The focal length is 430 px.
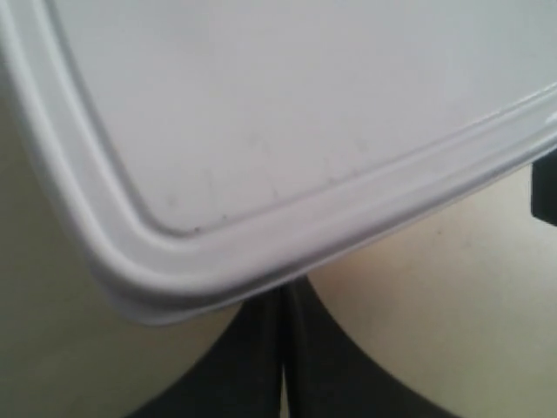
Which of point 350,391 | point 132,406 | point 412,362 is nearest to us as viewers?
point 350,391

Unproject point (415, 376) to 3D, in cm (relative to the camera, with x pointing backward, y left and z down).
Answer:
(-15.7, -5.0, 6.8)

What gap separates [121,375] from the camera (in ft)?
0.450

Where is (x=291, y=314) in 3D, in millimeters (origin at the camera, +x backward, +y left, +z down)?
(-92, -3, 27)

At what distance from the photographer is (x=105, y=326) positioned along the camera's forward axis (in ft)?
0.462

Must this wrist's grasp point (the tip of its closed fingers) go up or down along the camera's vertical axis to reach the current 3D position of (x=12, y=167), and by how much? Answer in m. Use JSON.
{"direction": "up", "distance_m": 0.040}

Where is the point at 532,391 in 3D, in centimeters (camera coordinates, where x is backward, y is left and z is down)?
(-16.5, -9.8, 7.7)

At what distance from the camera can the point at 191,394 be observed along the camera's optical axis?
0.208ft

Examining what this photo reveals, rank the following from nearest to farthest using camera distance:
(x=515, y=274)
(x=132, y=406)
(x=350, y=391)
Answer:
1. (x=350, y=391)
2. (x=132, y=406)
3. (x=515, y=274)

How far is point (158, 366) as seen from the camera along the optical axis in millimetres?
140

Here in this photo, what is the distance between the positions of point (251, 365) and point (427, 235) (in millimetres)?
124

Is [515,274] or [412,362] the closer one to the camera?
[412,362]

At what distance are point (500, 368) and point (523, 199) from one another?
7.4cm

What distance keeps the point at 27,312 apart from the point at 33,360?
1.5 cm

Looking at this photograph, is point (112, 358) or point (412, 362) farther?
point (412, 362)

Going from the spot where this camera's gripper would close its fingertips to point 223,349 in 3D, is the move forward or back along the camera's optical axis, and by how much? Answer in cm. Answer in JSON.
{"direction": "back", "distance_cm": 4.1}

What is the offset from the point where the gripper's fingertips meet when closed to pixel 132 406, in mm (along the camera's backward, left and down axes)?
(-16, 47, 36)

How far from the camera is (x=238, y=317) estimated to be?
91mm

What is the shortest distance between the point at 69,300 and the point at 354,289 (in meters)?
0.100

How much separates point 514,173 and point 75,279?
18.7cm

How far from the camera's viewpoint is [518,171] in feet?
0.649

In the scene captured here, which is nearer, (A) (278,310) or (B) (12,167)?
(A) (278,310)

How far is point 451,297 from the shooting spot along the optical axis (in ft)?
0.559

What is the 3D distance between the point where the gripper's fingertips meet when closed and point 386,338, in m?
0.060

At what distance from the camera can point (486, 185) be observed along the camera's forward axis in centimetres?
18.4

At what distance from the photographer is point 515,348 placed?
169mm

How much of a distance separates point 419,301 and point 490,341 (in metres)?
0.032
